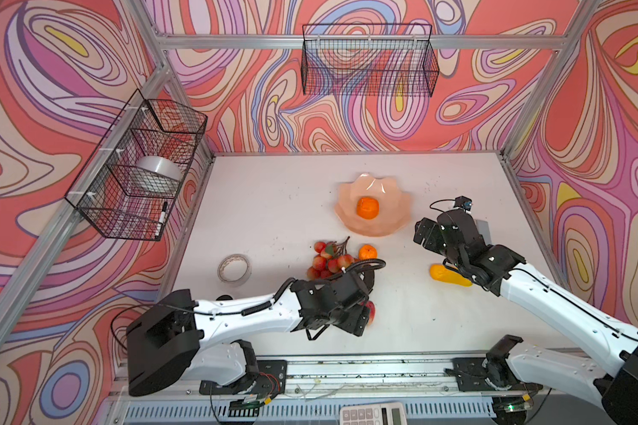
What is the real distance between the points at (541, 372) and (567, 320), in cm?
17.5
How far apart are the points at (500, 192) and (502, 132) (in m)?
0.26
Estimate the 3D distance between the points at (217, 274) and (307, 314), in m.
0.46
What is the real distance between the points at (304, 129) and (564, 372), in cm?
100.6
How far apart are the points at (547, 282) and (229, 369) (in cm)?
59.0
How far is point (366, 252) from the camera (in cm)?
92.7
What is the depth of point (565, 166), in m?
0.95
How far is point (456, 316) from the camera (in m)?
0.84
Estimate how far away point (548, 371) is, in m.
0.55
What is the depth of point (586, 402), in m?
0.50
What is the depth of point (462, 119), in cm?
117.8
